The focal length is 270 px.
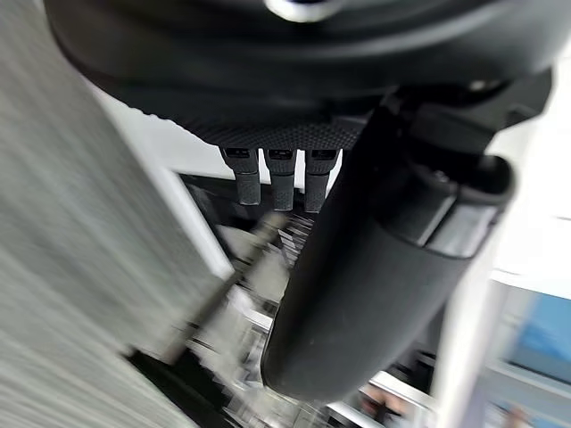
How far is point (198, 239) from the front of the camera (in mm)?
807

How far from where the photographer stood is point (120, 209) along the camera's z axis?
671mm

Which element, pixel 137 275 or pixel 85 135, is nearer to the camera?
pixel 85 135

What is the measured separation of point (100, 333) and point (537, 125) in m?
0.91

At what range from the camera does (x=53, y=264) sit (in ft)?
1.89

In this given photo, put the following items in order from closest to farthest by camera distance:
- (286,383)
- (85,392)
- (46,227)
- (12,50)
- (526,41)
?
(526,41)
(286,383)
(12,50)
(46,227)
(85,392)

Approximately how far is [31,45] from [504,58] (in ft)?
2.48

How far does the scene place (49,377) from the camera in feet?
1.96

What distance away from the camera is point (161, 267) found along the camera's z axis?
31.30 inches

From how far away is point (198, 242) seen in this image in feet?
2.72

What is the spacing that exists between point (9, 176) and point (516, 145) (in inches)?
30.54

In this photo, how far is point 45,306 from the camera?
573mm

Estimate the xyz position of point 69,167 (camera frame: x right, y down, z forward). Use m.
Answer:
(-0.494, -0.130, 0.567)

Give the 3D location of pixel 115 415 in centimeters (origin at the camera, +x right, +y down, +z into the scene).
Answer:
(-52.2, 53.1, 74.6)

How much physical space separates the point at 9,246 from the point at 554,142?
2.727 ft

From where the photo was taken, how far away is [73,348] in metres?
0.63

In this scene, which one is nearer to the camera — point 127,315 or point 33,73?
point 33,73

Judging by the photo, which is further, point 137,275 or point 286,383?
point 137,275

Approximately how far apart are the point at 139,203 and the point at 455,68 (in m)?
0.80

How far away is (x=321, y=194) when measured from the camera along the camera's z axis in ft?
0.50

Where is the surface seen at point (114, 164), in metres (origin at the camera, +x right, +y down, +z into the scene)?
(-0.446, -0.152, 0.640)

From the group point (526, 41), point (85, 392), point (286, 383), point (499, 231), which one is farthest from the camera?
point (85, 392)
